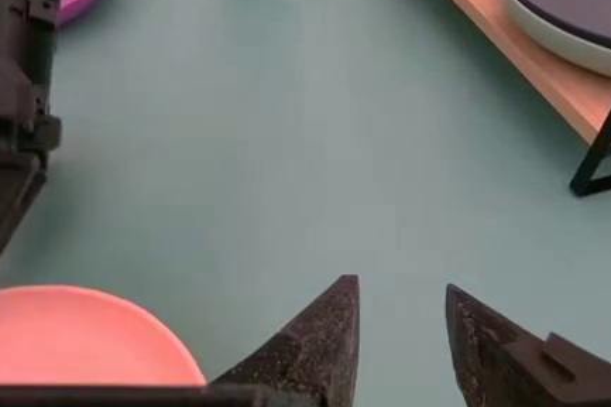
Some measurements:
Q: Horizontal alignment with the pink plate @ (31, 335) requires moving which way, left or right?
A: To reach the pink plate @ (31, 335), the hand has to go left.
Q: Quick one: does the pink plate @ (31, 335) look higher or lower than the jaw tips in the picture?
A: In the picture, the pink plate @ (31, 335) appears lower than the jaw tips.
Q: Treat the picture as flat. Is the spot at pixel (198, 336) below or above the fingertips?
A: In the picture, the spot at pixel (198, 336) is below the fingertips.
